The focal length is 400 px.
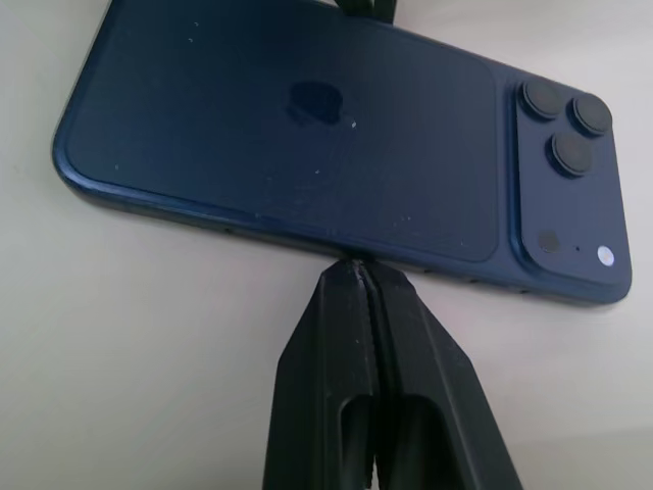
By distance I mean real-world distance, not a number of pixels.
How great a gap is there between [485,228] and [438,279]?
18mm

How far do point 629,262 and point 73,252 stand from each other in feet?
0.477

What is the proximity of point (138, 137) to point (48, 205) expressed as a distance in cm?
2.7

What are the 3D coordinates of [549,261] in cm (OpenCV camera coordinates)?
(6.0, 0.4, 10.4)

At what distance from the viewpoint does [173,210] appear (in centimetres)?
8.9

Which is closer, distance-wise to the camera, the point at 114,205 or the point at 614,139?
the point at 114,205

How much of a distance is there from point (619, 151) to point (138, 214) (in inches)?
6.18

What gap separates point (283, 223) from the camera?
0.304 ft

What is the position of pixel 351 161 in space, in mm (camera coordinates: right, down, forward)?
(8, -21, 102)

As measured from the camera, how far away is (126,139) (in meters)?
0.091

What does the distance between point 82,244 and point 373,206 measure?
0.069m

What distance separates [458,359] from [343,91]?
73 millimetres

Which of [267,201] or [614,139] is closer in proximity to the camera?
[267,201]

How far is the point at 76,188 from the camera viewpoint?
0.087 m

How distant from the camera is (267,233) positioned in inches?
3.67

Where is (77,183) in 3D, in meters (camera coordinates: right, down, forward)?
(-0.053, -0.013, 0.086)

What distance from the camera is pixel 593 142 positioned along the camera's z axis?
4.89 inches

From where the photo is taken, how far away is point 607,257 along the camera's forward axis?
0.363 ft

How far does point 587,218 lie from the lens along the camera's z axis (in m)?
0.113

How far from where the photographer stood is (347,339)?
6.3cm
